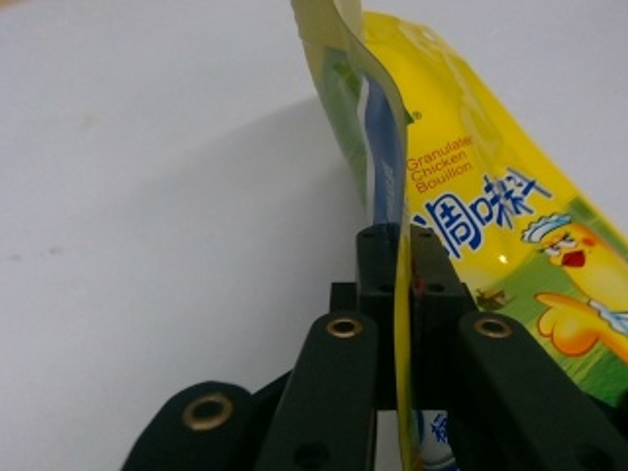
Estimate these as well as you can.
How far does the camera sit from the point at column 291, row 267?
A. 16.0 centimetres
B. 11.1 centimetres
A. 16.0 centimetres
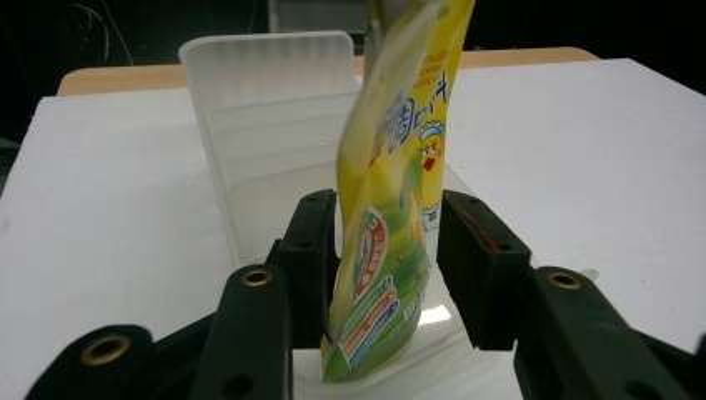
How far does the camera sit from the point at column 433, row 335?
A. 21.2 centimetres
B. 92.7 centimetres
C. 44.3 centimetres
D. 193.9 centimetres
A. 21.2 centimetres
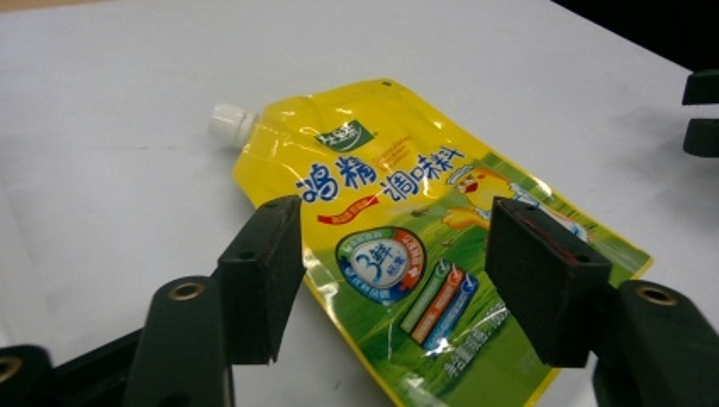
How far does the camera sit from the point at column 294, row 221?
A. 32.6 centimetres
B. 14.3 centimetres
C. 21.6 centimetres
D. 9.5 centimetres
D. 9.5 centimetres
